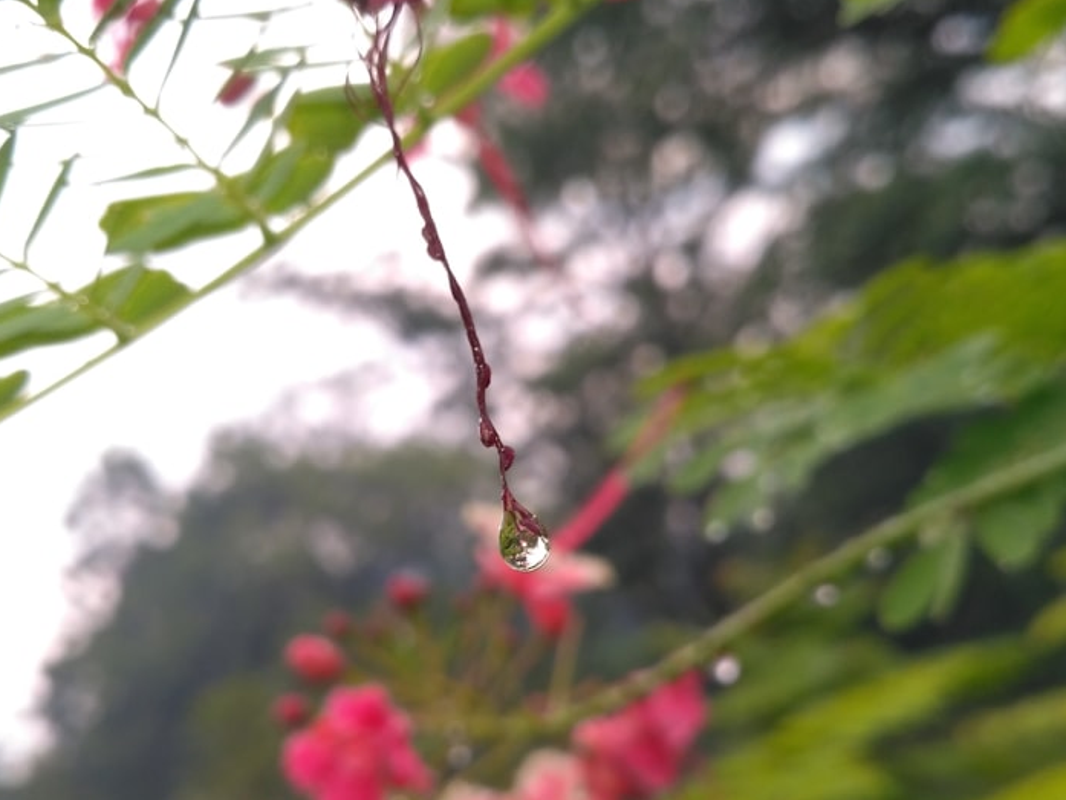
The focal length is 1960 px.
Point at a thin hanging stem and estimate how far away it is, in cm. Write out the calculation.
Position in the image: (453, 282)
Opposite edges: (375, 29), (531, 534)
Size in the image = √((531 - 375)² + (534 - 29)²) = 529 px
Actual size ≈ 5.2 cm
Distance = focal length × actual size / size in the image = 1960 × 5.2 / 529 = 19.3 cm
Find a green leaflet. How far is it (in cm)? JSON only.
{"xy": [3, 332], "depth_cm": 20.5}
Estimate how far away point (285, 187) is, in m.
0.21
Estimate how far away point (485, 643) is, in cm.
38.2
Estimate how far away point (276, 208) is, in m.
0.21
